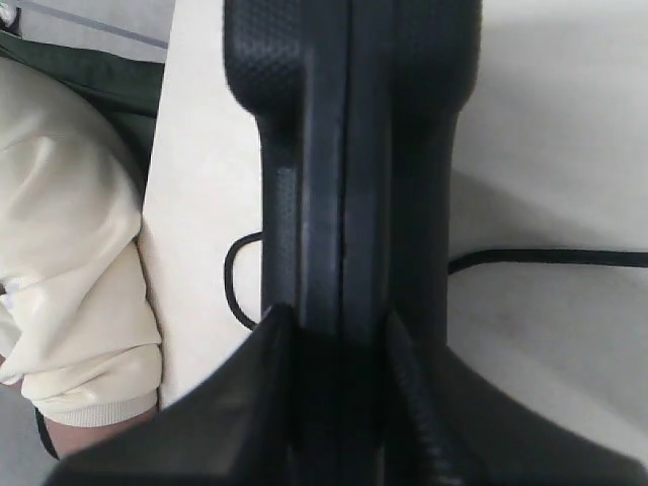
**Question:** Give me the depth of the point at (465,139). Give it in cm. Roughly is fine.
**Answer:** 29

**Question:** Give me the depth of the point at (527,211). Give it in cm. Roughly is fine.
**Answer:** 27

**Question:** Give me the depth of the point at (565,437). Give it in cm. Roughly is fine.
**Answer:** 6

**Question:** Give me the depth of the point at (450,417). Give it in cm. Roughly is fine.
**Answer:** 7

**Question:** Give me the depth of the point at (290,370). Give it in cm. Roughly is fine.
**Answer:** 10

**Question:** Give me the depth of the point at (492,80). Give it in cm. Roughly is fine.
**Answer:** 28

